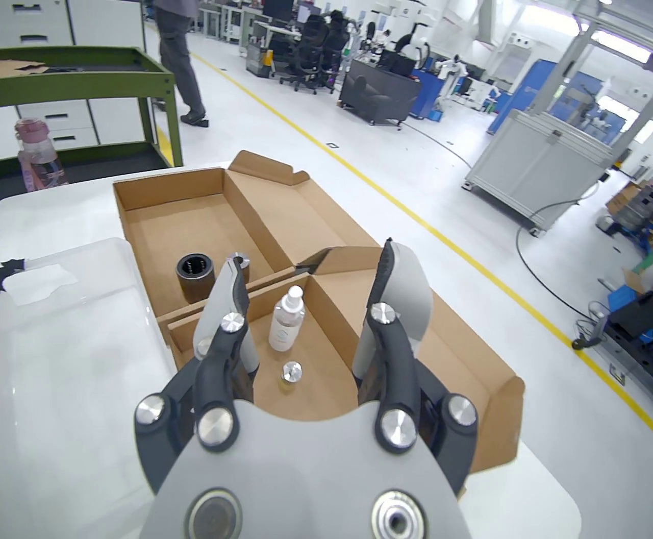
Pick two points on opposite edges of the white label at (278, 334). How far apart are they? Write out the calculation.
Real size ≈ 3.5 cm
Edges: (269, 332), (294, 339)
Size in the image = √((294 − 269)² + (339 − 332)²) = 26 px
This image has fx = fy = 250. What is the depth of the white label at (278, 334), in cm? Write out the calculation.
Distance = focal length × real size ÷ size in the image = 250 × 3.5 ÷ 26 = 33.7 cm
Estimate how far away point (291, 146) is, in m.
2.265
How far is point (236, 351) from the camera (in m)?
0.082
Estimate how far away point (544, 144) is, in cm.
205.5
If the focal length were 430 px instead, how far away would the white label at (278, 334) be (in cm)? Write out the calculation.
Distance = focal length × real size ÷ size in the image = 430 × 3.5 ÷ 26 = 57.9 cm
